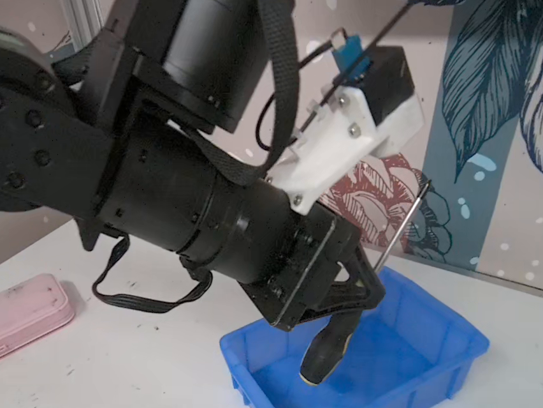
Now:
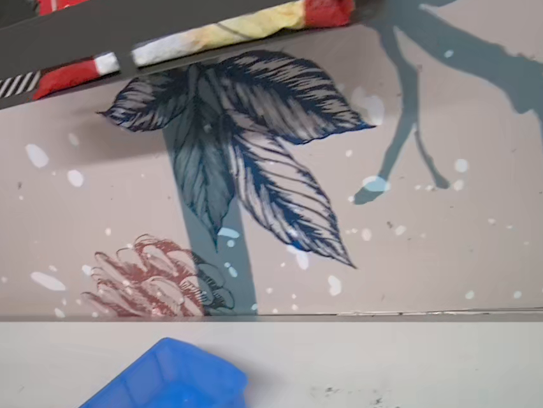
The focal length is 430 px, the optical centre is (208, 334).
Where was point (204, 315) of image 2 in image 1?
[404, 252]
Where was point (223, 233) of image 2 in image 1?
[475, 161]
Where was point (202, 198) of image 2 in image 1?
[467, 109]
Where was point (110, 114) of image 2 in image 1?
out of view
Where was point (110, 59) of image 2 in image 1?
out of view
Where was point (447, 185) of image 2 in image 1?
out of view
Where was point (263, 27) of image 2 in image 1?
out of view
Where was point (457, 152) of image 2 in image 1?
out of view
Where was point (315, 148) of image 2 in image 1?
out of view
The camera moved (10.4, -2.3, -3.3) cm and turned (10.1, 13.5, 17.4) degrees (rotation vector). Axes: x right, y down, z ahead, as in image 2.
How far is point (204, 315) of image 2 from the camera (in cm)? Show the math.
Match in image 1: (404, 252)
Lens distortion: small, but non-square pixels can throw off triangulation
Estimated depth ~ 67.9 cm
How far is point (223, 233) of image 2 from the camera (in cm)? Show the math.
Match in image 1: (475, 161)
Lens distortion: small, but non-square pixels can throw off triangulation
Estimated depth ~ 59.5 cm
